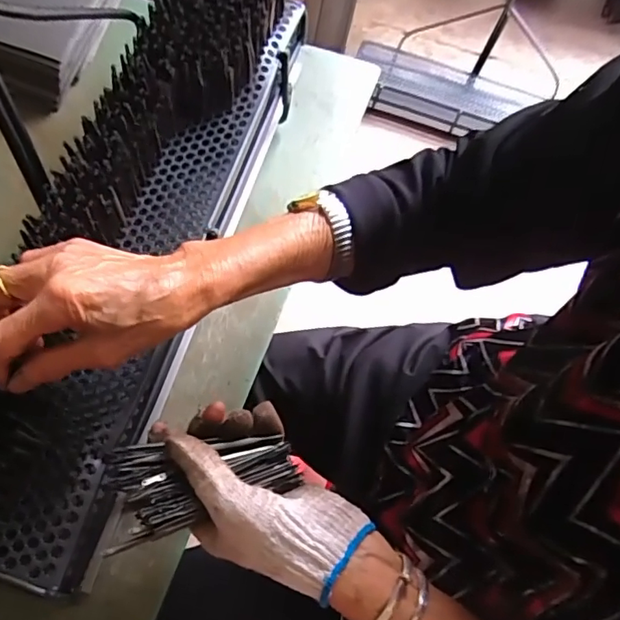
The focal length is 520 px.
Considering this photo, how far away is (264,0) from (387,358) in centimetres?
35.2

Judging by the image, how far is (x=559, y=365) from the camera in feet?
1.01

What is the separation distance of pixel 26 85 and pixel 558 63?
1.62 meters

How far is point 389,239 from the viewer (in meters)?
0.41

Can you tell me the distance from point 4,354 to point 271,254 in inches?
6.93

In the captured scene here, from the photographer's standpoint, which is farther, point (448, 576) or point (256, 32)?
point (256, 32)

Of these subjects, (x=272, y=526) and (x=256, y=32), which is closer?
(x=272, y=526)

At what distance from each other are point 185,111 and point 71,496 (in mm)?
355

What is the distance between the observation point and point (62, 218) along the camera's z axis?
0.39 m

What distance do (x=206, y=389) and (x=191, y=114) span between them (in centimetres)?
25.2

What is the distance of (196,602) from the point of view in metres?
0.47

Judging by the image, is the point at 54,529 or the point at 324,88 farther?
the point at 324,88

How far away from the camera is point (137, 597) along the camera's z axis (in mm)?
375

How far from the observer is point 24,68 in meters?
0.57

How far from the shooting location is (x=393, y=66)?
155.8 cm

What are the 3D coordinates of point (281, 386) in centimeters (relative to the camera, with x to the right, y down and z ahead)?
(-3.4, 8.8, 56.5)

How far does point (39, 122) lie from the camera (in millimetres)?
590

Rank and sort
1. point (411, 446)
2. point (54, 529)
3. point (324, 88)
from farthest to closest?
point (324, 88) > point (411, 446) > point (54, 529)

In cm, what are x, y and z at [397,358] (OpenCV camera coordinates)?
(8.2, 5.4, 53.6)

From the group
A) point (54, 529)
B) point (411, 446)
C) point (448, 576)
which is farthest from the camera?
point (411, 446)

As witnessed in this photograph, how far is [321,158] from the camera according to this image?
658 millimetres

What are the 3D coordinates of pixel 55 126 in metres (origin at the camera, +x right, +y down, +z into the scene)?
(-0.296, -0.206, 0.600)

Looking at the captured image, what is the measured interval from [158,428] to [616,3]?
198.3cm
